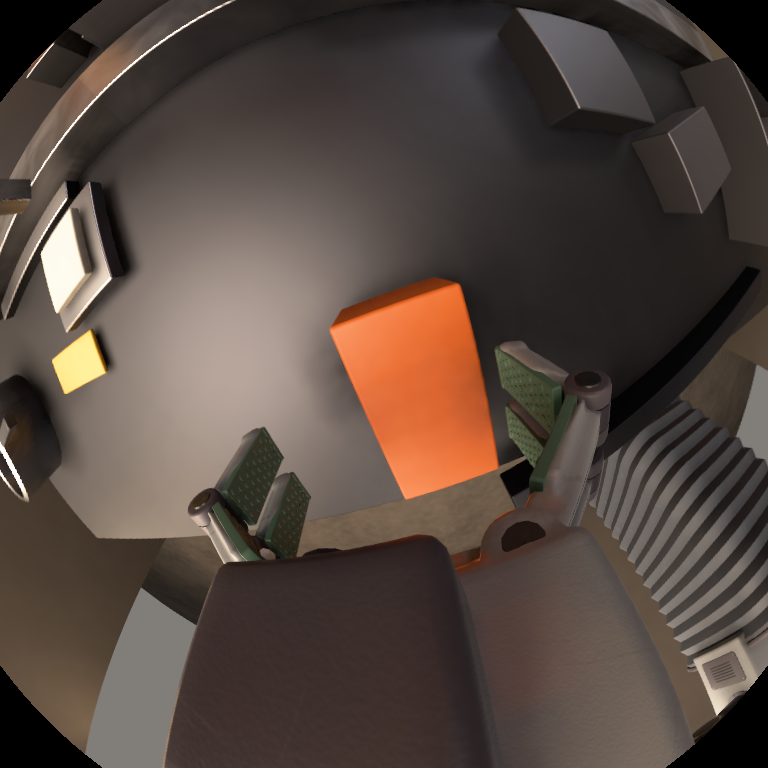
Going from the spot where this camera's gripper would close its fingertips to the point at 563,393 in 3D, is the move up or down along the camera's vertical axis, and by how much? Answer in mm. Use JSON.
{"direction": "up", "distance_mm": 20}

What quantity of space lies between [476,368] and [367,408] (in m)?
0.055

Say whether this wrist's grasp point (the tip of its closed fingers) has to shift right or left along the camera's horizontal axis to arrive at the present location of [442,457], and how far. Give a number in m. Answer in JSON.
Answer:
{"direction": "right", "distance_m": 0.028}

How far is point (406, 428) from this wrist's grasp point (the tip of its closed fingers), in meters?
0.010

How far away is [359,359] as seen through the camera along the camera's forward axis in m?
0.125

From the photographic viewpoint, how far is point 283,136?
0.385 feet

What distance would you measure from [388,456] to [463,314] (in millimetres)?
81

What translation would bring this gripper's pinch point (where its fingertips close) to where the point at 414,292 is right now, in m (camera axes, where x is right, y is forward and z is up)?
(0.010, -0.008, 0.065)

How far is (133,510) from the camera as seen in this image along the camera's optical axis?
0.240 meters

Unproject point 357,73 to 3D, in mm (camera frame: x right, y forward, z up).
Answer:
(-16, 100, 190)

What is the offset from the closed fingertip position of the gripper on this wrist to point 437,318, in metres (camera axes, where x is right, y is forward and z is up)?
(0.019, -0.015, 0.052)

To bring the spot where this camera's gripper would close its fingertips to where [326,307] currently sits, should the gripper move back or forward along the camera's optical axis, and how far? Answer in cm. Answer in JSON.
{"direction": "forward", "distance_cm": 3.0}

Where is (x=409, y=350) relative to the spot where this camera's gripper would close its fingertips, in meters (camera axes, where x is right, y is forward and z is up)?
(0.008, -0.009, 0.038)

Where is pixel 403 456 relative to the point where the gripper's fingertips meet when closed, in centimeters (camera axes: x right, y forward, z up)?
(0.7, 1.4, -1.5)

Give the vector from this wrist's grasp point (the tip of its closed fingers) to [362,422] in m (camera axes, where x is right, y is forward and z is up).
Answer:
(-0.018, 0.062, -0.003)

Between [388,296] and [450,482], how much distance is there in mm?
110

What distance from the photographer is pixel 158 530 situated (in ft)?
0.834

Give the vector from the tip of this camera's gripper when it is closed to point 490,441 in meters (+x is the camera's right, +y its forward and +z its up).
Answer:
(0.055, 0.014, -0.008)

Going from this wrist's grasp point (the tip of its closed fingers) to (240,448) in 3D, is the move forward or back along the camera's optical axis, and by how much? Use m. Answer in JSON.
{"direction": "back", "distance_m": 0.018}

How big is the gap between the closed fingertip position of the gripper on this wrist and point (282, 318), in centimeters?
9.6
